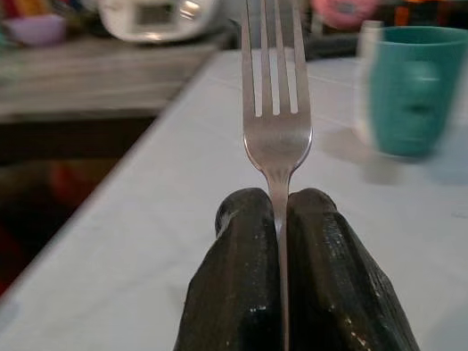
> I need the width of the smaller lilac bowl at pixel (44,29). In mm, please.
80 mm
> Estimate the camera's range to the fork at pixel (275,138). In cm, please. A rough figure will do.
12 cm
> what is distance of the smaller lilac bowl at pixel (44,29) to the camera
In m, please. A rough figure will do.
0.94 m
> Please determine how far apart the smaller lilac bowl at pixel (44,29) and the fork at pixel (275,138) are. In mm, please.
1062 mm
